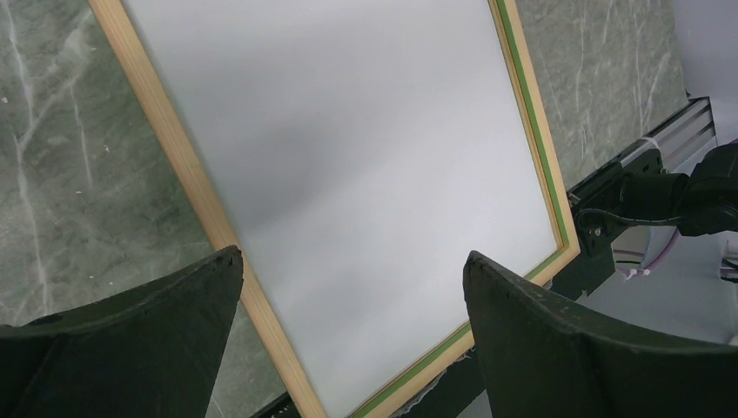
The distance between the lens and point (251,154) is 262 millimetres.
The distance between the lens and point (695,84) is 603 millimetres.
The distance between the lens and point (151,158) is 233 millimetres.
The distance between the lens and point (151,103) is 215 millimetres.
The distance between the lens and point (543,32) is 406 millimetres.
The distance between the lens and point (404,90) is 321 millimetres.
